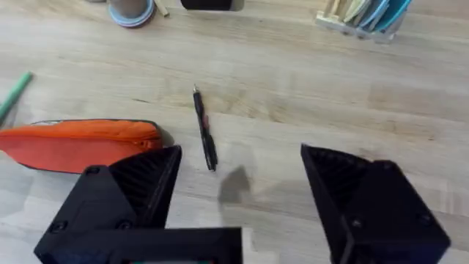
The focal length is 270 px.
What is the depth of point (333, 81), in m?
0.432
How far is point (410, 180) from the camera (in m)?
0.388
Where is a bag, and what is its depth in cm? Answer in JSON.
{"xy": [81, 143], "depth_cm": 35.3}
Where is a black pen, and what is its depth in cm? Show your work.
Location: (206, 132)
Endpoints: (196, 86), (213, 170)
Size in pixels = √((213 - 196)² + (170 - 86)²) = 86 px
Actual size ≈ 14.3 cm
Depth = focal length · actual size / size in pixels = 270 · 14.3 / 86 = 44.9 cm
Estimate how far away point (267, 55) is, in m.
0.452
